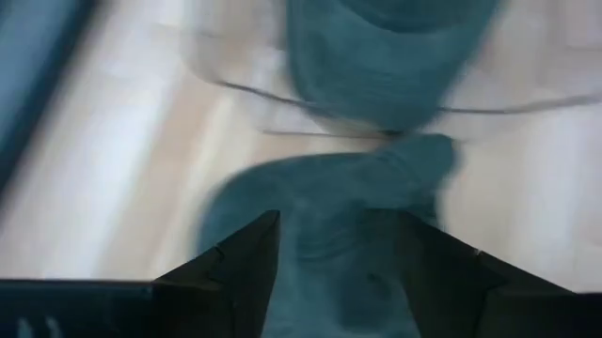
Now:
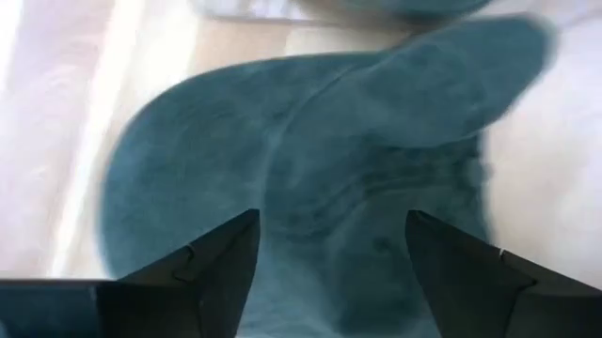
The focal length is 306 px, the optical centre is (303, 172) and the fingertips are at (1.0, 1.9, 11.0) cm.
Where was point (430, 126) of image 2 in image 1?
[390, 196]
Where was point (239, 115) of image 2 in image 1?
[279, 189]
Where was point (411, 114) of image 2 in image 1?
[380, 188]
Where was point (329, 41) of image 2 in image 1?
[334, 145]
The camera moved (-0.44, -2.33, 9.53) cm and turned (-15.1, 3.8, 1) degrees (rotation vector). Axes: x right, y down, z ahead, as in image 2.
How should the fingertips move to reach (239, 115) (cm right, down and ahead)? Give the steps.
In image 1: (279, 189)
Lens distortion: small
With the camera's turn undone = (279, 189) rotated by (15.1, -3.8, -1) degrees = (257, 108)
Shift in x = 257 - 239 = 18 px
Pixels from centre = 257 - 303 = -46 px
Depth = (focal length * move right - pixels from centre * move ahead) / shift = (306 * (-0.44) - (-46) * 9.53) / 18 = (-134.64 - (-438.38)) / 18 = 303.74 / 18 = 16.9 cm
Right of the camera = (x - centre x) * depth / focal length = (239 - 303) * 16.9 / 306 = -3.5 cm
Down from the camera = (y - centre y) * depth / focal length = (115 - 172) * 16.9 / 306 = -3.1 cm
Offset = (right, down, depth) - fingertips = (-3.5, -3.1, 16.9) - (1.0, 1.9, 11.0) = (-4.5, -5.0, 5.9) cm
Between the fingers? no
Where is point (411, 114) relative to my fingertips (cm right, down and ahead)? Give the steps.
In image 1: (380, 188)
Lens distortion: small
With the camera's turn undone = (380, 188) rotated by (15.1, -3.8, -1) degrees = (360, 105)
Shift in x = 360 - 411 = -51 px
Pixels from centre = 360 - 303 = 57 px
Depth = (focal length * move right - pixels from centre * move ahead) / shift = (306 * (-0.44) - 57 * 9.53) / (-51) = (-134.64 - 543.21) / (-51) = -677.85 / (-51) = 13.3 cm
Right of the camera = (x - centre x) * depth / focal length = (411 - 303) * 13.3 / 306 = 4.7 cm
Down from the camera = (y - centre y) * depth / focal length = (114 - 172) * 13.3 / 306 = -2.5 cm
Offset = (right, down, depth) - fingertips = (4.7, -2.5, 13.3) - (1.0, 1.9, 11.0) = (3.7, -4.4, 2.3) cm
Between the fingers? no
